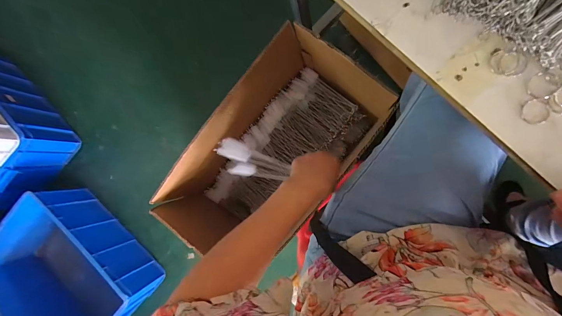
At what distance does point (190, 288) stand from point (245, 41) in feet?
3.294

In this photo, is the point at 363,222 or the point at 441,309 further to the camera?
the point at 363,222

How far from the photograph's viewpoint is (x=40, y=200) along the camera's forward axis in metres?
0.962

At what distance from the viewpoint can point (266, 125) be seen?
2.724 feet

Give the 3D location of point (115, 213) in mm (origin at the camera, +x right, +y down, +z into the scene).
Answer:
(-670, 225, 1135)

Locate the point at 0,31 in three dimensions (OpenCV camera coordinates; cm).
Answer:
(-128.7, -58.1, 128.5)

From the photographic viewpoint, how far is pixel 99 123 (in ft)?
3.876

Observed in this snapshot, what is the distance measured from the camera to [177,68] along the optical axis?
101.9 centimetres

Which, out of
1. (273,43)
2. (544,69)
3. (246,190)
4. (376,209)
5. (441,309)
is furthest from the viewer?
(246,190)

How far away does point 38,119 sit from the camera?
1.054 metres

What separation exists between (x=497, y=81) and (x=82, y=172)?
133.9cm

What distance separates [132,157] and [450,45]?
1177 mm

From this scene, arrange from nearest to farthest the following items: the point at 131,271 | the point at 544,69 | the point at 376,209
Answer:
the point at 544,69 < the point at 376,209 < the point at 131,271

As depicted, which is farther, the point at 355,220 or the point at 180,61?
the point at 180,61

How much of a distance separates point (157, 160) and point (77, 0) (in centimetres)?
98.8

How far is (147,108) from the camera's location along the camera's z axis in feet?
3.867

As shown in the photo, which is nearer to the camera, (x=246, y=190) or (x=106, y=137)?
(x=246, y=190)

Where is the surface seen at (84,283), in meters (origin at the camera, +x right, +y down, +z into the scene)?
(-0.870, 0.558, 1.240)

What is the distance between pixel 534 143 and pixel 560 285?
162mm

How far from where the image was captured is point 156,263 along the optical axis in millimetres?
1097

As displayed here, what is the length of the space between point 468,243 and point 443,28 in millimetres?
234

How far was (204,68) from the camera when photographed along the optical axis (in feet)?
3.454

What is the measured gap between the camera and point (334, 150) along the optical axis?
92.3 centimetres
